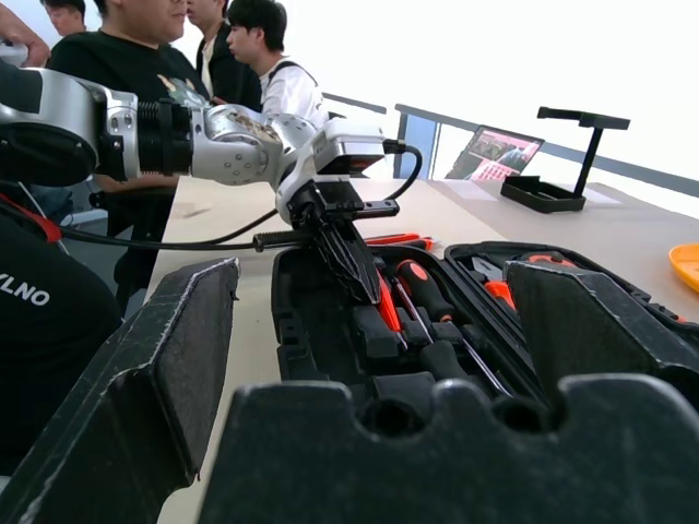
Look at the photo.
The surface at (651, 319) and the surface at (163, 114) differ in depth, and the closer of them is the surface at (651, 319).
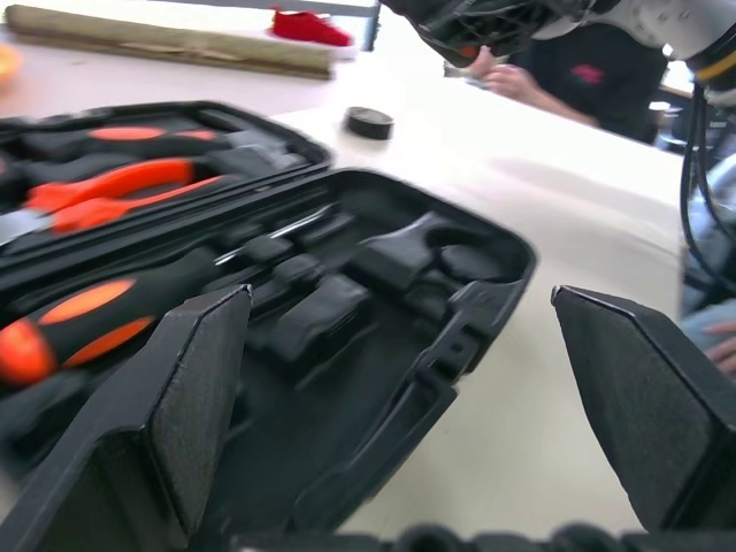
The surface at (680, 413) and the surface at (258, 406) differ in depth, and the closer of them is the surface at (680, 413).
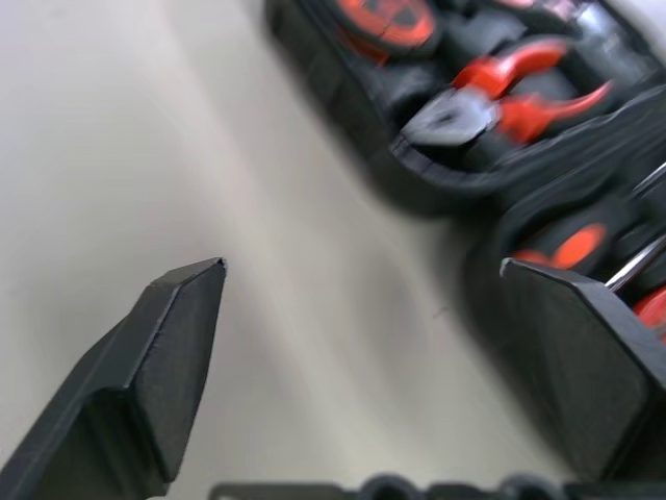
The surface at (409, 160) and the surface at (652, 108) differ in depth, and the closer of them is the surface at (409, 160).
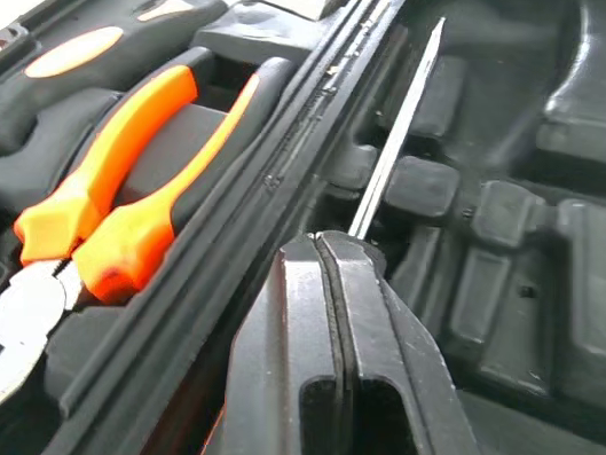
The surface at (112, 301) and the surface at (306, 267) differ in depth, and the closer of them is the surface at (306, 267).
